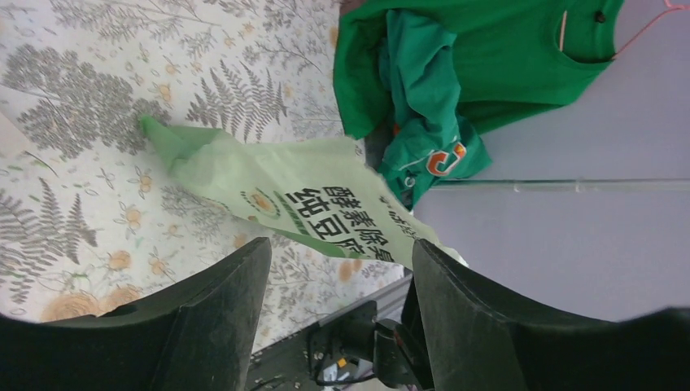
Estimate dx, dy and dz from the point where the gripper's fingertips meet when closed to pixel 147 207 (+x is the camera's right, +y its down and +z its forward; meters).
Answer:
(-0.198, -0.011, 0.200)

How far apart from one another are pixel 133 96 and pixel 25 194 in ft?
0.406

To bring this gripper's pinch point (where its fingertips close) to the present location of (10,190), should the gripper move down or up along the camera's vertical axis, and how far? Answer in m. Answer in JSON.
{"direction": "up", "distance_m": 0.026}

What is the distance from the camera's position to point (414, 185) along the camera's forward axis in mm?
743

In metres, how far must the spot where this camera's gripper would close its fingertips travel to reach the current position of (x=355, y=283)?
0.523

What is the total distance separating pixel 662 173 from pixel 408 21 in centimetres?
50.1

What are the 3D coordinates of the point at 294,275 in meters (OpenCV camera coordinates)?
(-0.078, 0.114, 0.521)

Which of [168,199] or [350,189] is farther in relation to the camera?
[168,199]

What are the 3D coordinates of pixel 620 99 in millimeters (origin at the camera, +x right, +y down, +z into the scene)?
(492, -178, 621)

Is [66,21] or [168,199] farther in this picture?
[168,199]

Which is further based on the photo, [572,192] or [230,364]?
[572,192]

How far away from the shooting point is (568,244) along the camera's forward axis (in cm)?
68.4

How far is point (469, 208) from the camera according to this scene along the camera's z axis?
0.791 metres

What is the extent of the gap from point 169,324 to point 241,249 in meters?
0.061

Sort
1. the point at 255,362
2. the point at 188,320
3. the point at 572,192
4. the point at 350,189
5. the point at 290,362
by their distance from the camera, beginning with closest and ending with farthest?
the point at 188,320 < the point at 350,189 < the point at 255,362 < the point at 290,362 < the point at 572,192

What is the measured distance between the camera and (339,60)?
596 millimetres

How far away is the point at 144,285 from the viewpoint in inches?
13.68

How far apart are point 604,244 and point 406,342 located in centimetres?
54.0

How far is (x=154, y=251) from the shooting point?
1.164 ft

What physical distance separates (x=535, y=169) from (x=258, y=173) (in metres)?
0.657

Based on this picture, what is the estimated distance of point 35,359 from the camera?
0.039 m

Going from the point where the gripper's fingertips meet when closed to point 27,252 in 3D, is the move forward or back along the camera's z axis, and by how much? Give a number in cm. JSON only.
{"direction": "forward", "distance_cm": 12.6}

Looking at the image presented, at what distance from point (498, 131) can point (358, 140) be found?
322 mm

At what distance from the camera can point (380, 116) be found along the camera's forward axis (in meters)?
0.660

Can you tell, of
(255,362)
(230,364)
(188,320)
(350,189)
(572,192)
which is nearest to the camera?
(188,320)

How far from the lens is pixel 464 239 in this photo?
31.72 inches

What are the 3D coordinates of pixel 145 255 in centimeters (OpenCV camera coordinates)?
(-20.2, 5.6, 34.8)
